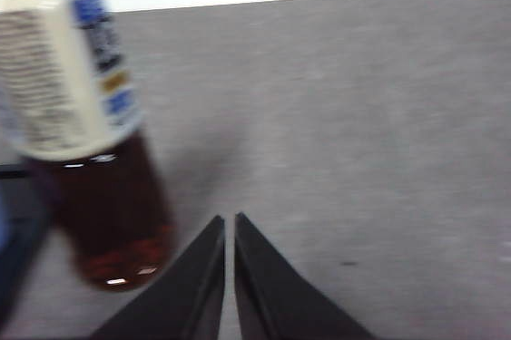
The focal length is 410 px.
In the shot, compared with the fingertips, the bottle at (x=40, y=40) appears higher.
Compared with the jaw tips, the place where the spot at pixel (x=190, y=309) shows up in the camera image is lower.
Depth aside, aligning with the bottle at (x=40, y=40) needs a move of 2.8 inches left and 1.9 inches up.
